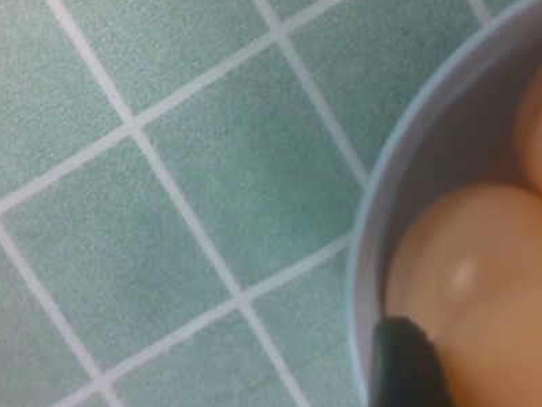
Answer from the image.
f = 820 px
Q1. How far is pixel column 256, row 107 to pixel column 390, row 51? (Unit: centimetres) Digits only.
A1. 3.2

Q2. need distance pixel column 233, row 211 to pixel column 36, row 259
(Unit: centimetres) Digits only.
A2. 4.9

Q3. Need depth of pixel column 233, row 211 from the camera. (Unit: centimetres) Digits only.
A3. 19.1

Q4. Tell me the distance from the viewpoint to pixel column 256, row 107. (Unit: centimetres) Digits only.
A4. 18.7

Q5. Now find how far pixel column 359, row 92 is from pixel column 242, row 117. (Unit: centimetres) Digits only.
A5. 2.7

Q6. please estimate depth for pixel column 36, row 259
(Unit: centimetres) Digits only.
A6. 19.6

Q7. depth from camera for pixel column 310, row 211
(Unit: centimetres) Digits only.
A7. 19.0

